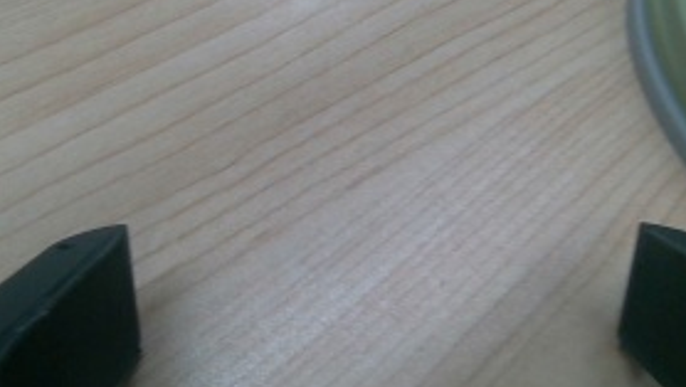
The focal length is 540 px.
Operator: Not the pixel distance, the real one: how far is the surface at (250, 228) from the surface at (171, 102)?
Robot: 1.5 inches.
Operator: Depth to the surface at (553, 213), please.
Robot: 4.4 inches.
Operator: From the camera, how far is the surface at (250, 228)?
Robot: 4.3 inches.
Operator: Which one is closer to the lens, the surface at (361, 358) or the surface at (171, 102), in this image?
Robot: The surface at (361, 358).
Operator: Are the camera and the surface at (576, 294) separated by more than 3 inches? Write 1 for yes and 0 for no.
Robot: 1
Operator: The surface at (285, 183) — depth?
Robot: 4.5 inches.
